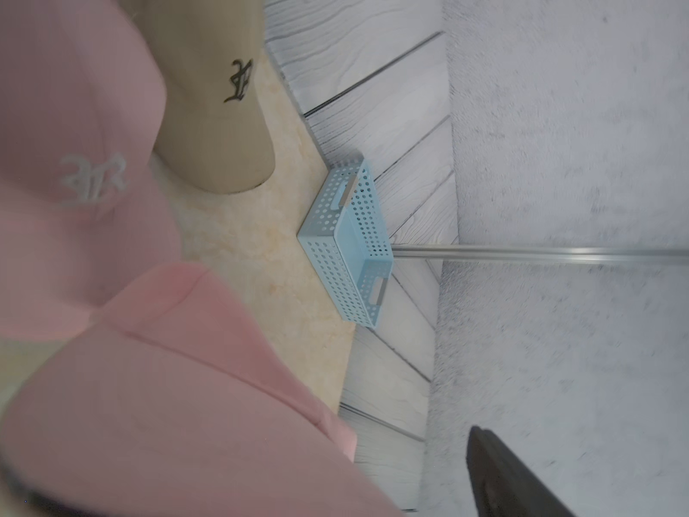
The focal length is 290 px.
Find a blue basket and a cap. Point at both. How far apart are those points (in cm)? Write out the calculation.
Blue basket: pixel (332, 230), depth ≈ 46.4 cm
Cap: pixel (85, 65), depth ≈ 15.0 cm
Offset across the image ≈ 10.4 cm
Depth offset = 46.4 - 15.0 = 31.4 cm
Total distance = √(offset across the image² + depth offset²) = √(10.4² + 31.4²) = 33.1 cm
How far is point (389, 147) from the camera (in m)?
0.54
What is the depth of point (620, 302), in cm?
65.0
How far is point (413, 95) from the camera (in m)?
0.46
